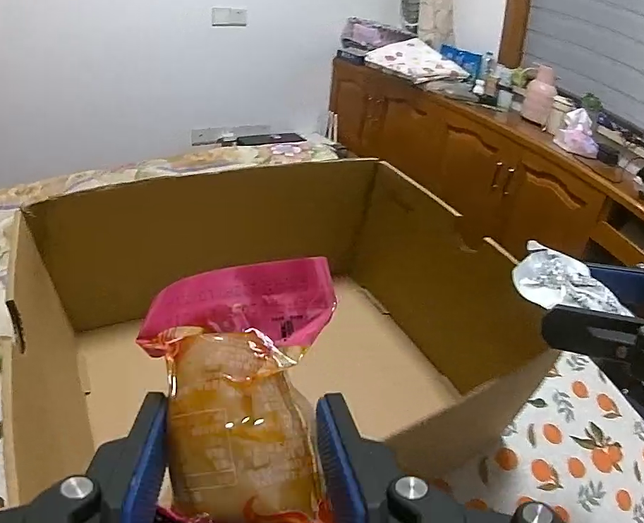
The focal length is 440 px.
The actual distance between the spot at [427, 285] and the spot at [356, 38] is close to 199.9cm.
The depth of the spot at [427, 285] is 35.5cm.
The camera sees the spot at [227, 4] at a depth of 171.5cm.
